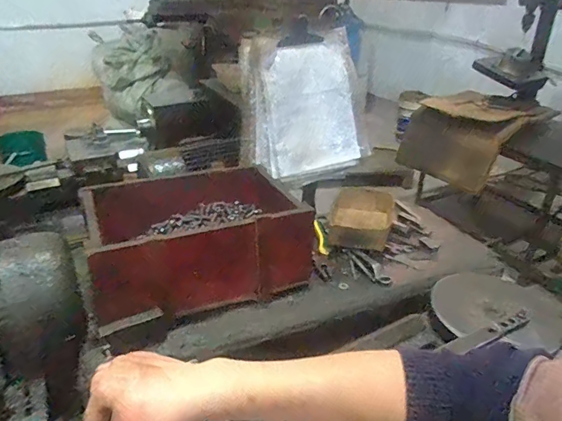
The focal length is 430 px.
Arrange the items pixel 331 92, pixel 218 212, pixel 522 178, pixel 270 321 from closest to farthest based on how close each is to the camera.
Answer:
pixel 270 321 → pixel 218 212 → pixel 331 92 → pixel 522 178

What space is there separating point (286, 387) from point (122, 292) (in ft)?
1.340

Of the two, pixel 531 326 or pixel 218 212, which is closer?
pixel 531 326

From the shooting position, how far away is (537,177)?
7.978 ft

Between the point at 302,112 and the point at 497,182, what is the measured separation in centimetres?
197.0

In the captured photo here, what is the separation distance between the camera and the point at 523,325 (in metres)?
0.657

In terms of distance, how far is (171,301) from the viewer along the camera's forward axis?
2.313 ft

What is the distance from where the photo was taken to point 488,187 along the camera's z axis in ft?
8.586

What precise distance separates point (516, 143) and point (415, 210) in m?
1.517

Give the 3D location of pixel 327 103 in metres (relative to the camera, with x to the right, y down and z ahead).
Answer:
(0.109, -0.254, 1.018)

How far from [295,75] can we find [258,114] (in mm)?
125

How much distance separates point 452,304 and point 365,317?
152 millimetres

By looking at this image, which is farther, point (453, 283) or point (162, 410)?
point (453, 283)

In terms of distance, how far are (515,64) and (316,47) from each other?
65.35 inches

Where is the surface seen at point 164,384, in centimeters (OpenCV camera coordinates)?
(-9.2, 13.8, 34.0)

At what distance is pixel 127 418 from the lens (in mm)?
326

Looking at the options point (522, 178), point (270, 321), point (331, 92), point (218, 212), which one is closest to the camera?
point (270, 321)

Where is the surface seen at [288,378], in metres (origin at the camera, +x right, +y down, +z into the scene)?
(0.006, 0.133, 0.340)

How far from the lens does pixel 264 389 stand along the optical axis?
1.093 ft

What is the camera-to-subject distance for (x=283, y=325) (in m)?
0.742

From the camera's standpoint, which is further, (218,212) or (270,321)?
(218,212)

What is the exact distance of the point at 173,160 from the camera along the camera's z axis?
40.75 inches

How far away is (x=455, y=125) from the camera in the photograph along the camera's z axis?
7.239 ft
